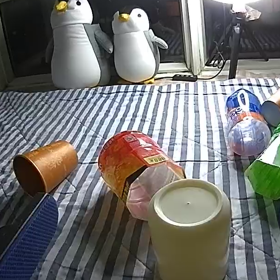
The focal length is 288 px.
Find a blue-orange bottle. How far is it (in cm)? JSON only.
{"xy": [243, 128], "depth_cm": 41.6}
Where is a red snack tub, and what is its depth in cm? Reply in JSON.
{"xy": [139, 165], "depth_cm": 31.3}
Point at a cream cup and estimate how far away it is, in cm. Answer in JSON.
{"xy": [190, 239], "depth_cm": 20.8}
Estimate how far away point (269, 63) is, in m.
0.81
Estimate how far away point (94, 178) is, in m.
0.42
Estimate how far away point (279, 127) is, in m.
0.40
